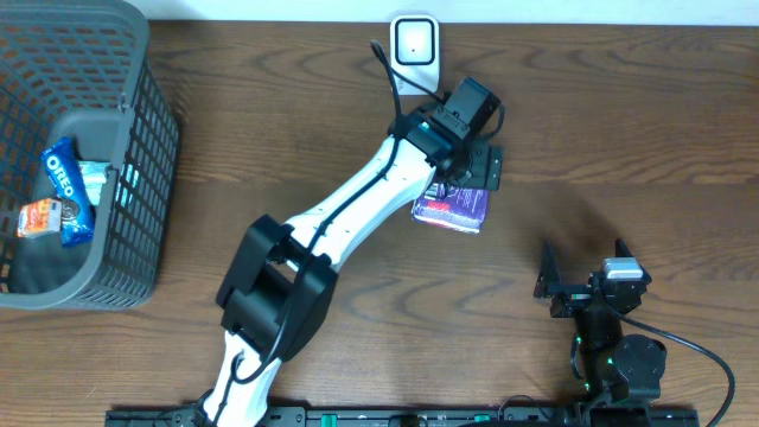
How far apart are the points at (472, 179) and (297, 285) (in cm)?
36.7
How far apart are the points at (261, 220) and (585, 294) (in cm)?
43.7
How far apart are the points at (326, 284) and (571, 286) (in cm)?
37.9
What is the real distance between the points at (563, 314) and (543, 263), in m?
0.07
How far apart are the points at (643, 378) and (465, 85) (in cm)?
38.2
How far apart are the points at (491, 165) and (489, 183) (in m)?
0.03
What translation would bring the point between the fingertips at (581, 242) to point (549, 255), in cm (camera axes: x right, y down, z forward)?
-5.3, 1.6, -2.6
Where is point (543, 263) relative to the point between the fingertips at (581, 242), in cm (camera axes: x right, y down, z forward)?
-5.5, 3.0, -0.5
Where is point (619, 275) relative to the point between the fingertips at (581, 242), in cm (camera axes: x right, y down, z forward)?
5.1, 4.6, -0.7
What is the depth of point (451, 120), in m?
0.65
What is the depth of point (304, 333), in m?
0.51
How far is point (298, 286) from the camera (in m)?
0.47
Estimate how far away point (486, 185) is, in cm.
75.6
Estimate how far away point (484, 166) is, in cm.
75.1
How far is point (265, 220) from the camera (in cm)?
48.8
